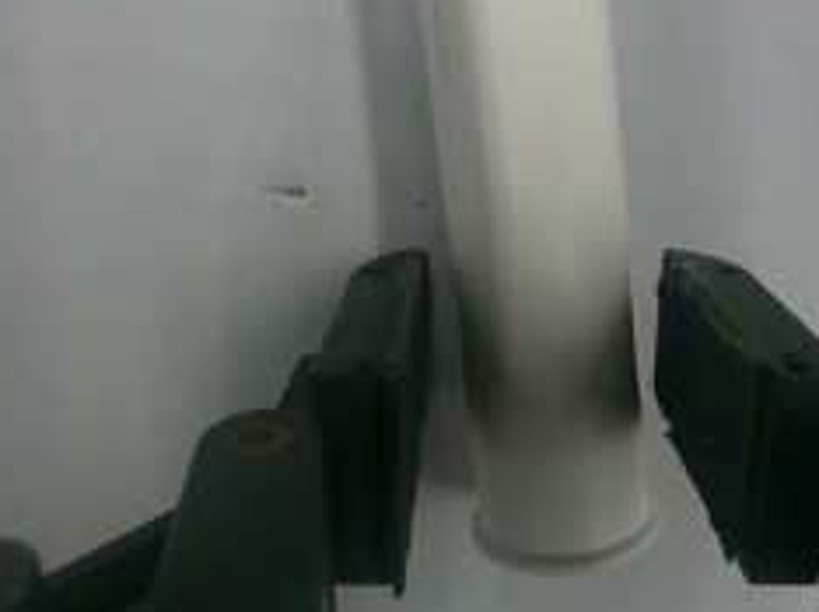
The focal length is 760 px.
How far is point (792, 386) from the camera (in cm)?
6.7
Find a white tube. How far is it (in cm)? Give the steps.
Position in the image: (530, 201)
Edge pixels: (445, 216), (623, 198)
Apparent span = √((623 - 445)² + (216 - 198)²) = 179 px
True span ≈ 2.2 cm
Depth = focal length × true span / apparent span = 760 × 2.2 / 179 = 9.3 cm
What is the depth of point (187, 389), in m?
0.104
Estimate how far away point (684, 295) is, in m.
0.085
